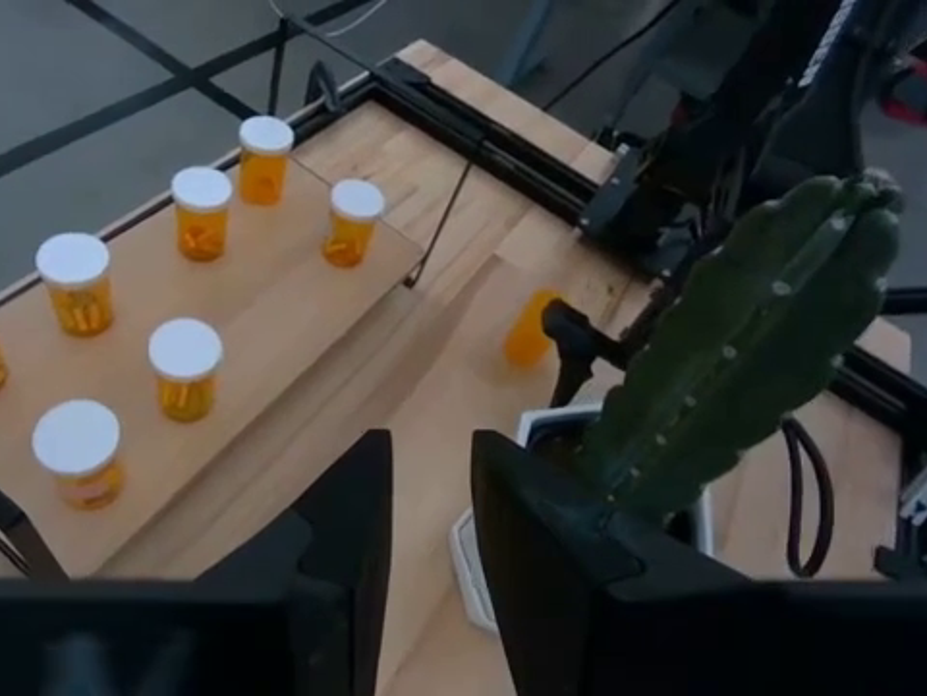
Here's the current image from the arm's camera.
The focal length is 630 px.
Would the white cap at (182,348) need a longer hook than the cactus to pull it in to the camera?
Yes.
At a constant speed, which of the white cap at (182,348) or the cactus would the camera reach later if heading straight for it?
The white cap.
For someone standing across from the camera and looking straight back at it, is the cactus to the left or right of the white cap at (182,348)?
Left.
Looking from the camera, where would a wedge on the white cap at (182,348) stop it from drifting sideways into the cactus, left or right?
Right.
